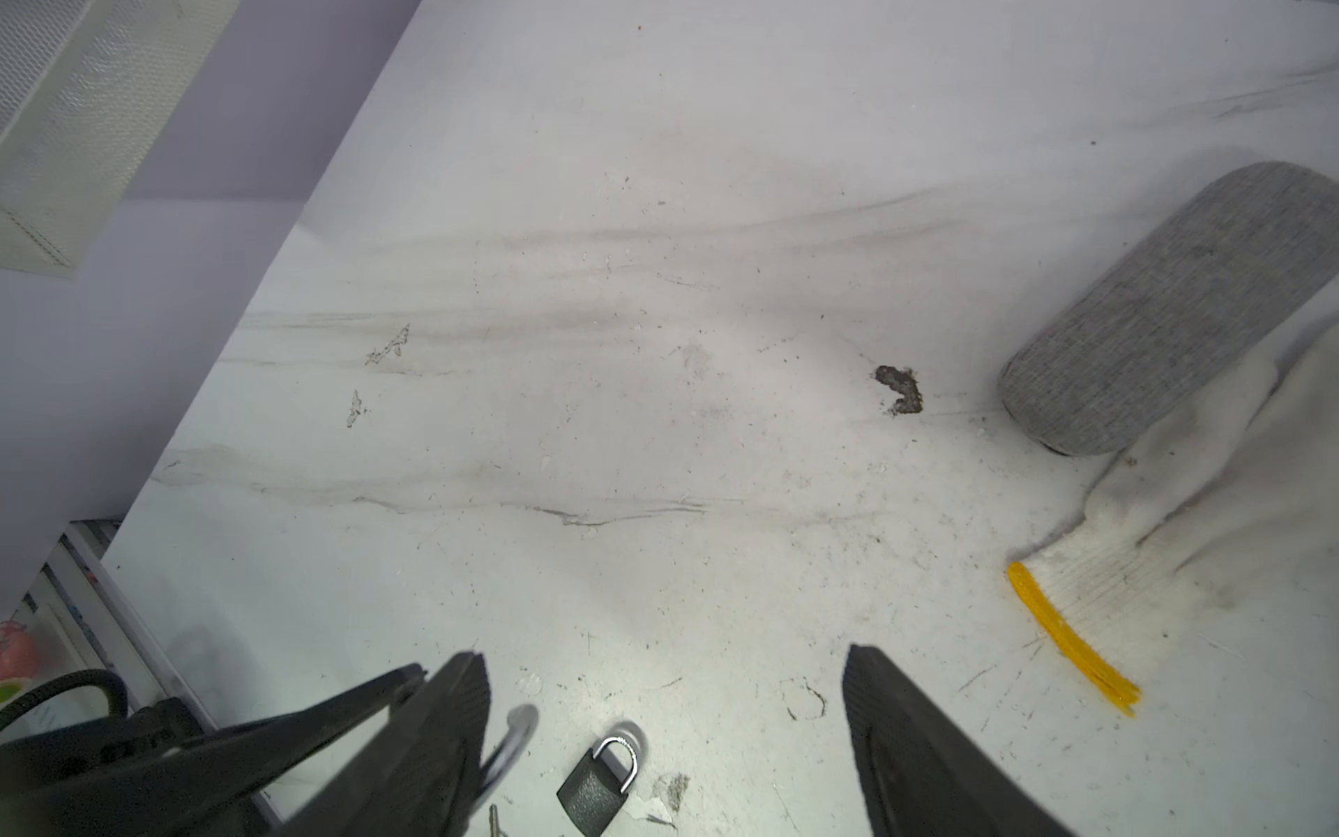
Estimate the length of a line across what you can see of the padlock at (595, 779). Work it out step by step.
Real span ~ 3.1 cm
Edge pixels: (576, 765), (624, 801)
Apparent span = sqrt((624 - 576)**2 + (801 - 765)**2) = 60 px
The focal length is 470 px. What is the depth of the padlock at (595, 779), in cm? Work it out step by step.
Depth = focal length * real span / apparent span = 470 * 3.1 / 60 = 24.3 cm
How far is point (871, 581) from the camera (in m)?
0.254
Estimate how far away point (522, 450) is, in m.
0.327
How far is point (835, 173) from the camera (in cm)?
30.4
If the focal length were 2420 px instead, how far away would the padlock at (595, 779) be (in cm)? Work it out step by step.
Depth = focal length * real span / apparent span = 2420 * 3.1 / 60 = 125.0 cm
